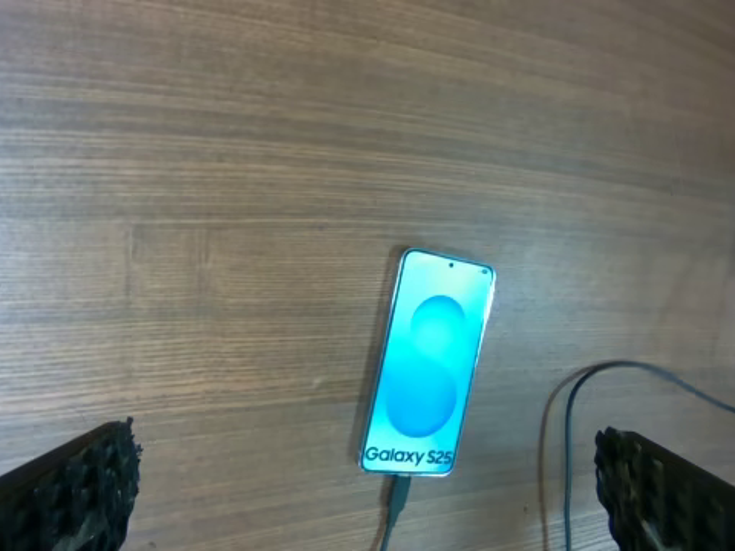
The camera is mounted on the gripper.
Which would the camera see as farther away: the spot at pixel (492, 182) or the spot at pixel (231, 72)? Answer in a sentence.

Of the spot at pixel (492, 182) and the spot at pixel (231, 72), the one sitting further away is the spot at pixel (492, 182).

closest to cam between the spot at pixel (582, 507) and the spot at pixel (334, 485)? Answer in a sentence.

Comparing the spot at pixel (582, 507) and the spot at pixel (334, 485), the smaller distance from the camera belongs to the spot at pixel (334, 485).

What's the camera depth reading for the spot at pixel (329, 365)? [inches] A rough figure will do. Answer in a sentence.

The range from the camera to the spot at pixel (329, 365) is 12 in.

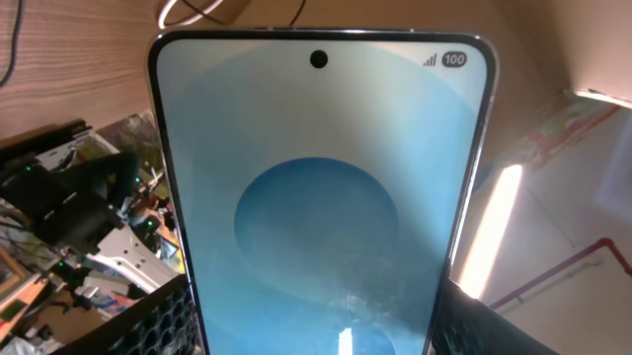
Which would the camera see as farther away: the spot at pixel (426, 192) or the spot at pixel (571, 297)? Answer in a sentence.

Of the spot at pixel (426, 192) and the spot at pixel (571, 297), the one sitting further away is the spot at pixel (571, 297).

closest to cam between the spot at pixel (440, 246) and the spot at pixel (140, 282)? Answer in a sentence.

Comparing the spot at pixel (440, 246) and the spot at pixel (140, 282), the smaller distance from the camera belongs to the spot at pixel (440, 246).

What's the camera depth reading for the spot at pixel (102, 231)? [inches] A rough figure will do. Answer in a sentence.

The range from the camera to the spot at pixel (102, 231) is 18 in.

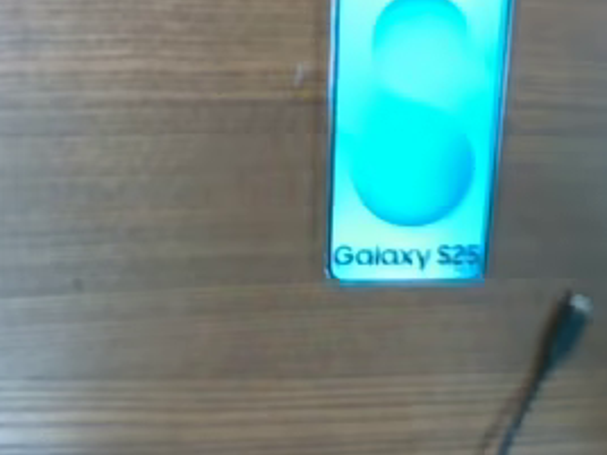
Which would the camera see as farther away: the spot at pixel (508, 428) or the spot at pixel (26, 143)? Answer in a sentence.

Of the spot at pixel (508, 428) and the spot at pixel (26, 143), the one sitting further away is the spot at pixel (508, 428).

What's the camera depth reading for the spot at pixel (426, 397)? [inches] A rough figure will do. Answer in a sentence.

The range from the camera to the spot at pixel (426, 397) is 13 in.

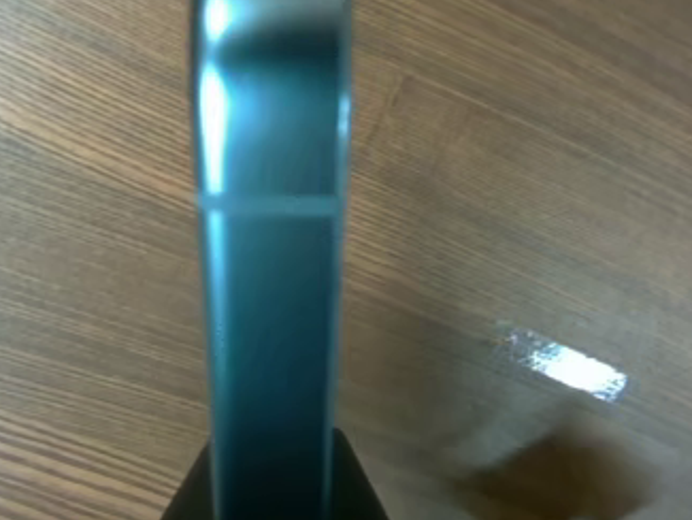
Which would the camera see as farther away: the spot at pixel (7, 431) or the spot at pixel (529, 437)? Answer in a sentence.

Of the spot at pixel (7, 431) and the spot at pixel (529, 437), the one sitting further away is the spot at pixel (529, 437).

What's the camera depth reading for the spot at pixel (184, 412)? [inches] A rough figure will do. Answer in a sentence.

The range from the camera to the spot at pixel (184, 412) is 13 in.

